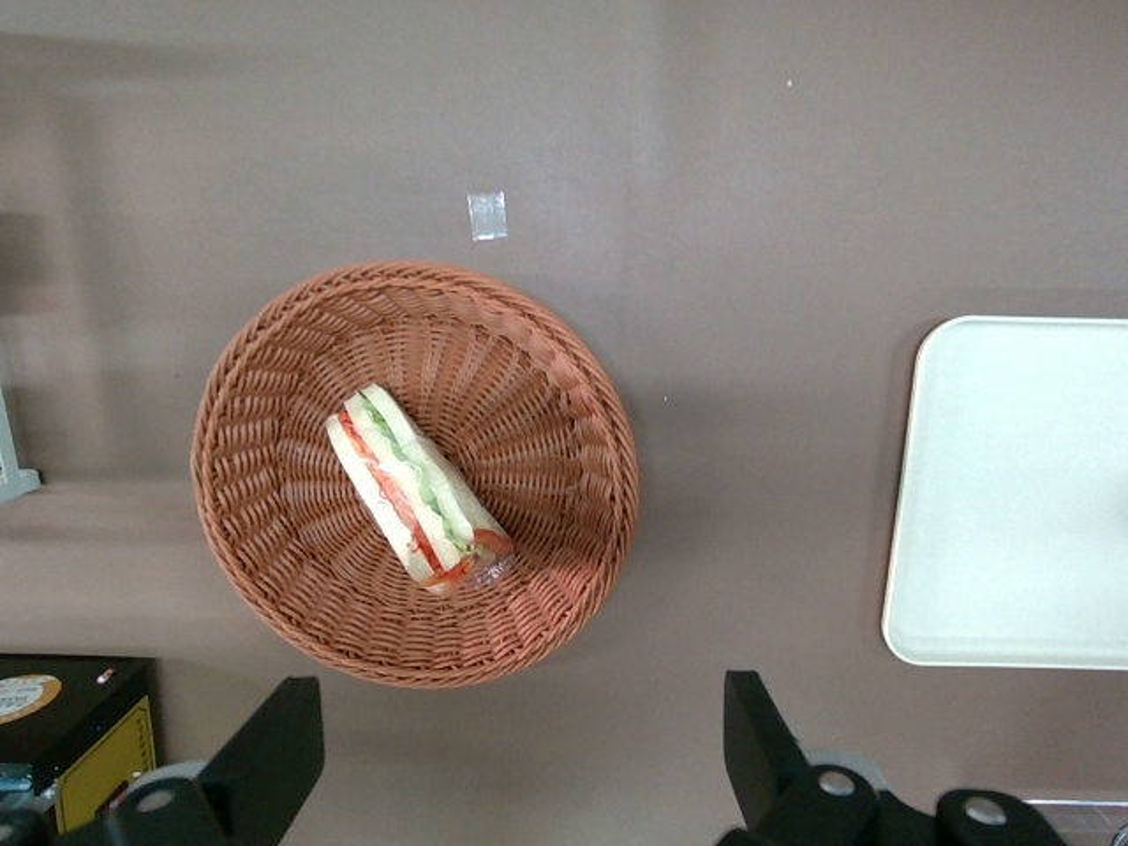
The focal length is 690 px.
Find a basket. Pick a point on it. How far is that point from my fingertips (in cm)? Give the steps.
Where the fingertips would meet: pixel (518, 652), depth ≈ 16.3 cm
Basket: pixel (490, 374), depth ≈ 48.2 cm
Forward = object depth - fingertip depth = 48.2 - 16.3 = 31.9 cm
Right of the fingertips ≈ -4.3 cm
Down from the fingertips ≈ -9.4 cm
Distance = √(forward² + right² + down²) = √(31.9² + (-4.3)² + (-9.4)²) = 33.5 cm
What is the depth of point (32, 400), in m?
0.509
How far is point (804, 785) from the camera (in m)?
0.104
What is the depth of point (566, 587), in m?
0.486
